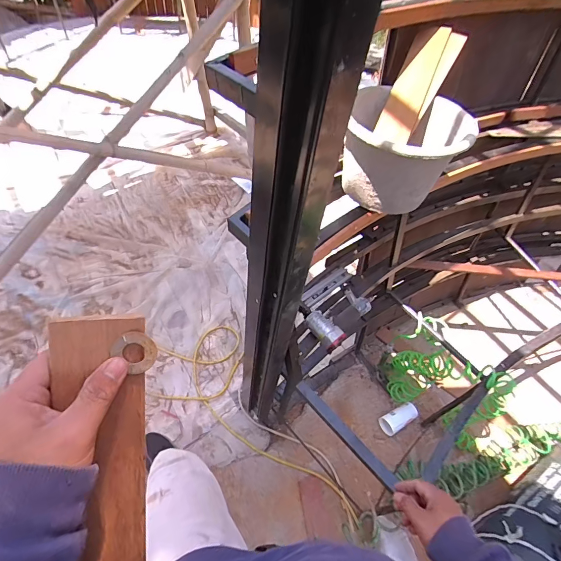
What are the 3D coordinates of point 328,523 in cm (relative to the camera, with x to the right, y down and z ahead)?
(14.9, 74.9, 110.7)

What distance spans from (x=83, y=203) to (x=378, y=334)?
1598 millimetres

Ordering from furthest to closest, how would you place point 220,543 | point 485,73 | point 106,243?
point 106,243
point 485,73
point 220,543

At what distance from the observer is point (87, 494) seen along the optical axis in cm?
24.5

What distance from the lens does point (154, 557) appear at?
18.71 inches

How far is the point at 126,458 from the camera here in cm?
29.3

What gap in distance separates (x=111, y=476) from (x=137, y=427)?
45 millimetres

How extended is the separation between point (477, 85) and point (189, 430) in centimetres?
140.1

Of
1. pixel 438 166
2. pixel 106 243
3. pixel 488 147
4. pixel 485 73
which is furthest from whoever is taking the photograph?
pixel 106 243

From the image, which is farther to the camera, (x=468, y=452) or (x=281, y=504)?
(x=468, y=452)

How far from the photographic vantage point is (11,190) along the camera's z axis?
184.7 cm

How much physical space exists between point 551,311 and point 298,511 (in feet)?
4.944

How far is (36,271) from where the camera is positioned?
1.508 metres

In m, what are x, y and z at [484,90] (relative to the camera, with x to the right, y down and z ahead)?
(0.586, -0.544, 1.030)

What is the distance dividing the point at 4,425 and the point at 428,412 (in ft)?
4.746

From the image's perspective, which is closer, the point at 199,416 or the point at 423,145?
the point at 423,145

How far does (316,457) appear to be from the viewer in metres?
1.206

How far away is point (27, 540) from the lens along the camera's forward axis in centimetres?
21.6

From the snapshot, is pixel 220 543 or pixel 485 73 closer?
pixel 220 543

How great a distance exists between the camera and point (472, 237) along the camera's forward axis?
1419mm

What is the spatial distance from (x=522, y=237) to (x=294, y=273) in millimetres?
1632

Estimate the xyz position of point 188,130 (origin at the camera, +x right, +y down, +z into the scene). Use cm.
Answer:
(-61.0, -99.2, 236.9)

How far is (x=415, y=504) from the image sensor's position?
50.7 cm
